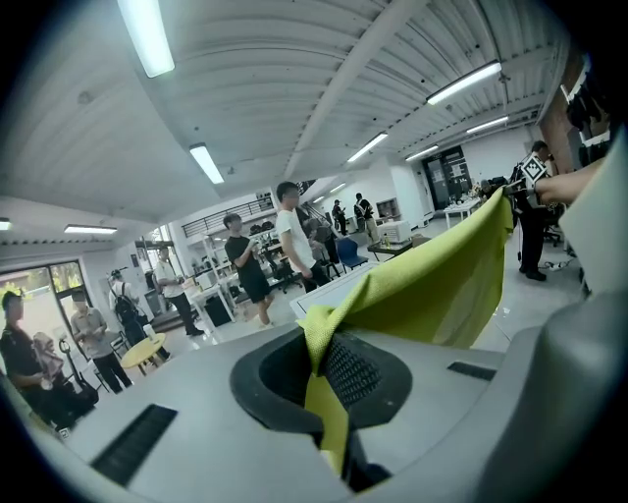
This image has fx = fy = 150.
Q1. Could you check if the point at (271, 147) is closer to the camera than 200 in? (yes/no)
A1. Yes.

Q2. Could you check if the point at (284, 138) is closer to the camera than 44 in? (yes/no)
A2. No.

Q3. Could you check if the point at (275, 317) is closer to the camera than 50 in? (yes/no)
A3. No.

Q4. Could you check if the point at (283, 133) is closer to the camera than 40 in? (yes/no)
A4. No.

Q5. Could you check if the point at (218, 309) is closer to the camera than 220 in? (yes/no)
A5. Yes.

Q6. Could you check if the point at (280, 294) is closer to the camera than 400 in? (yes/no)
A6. Yes.

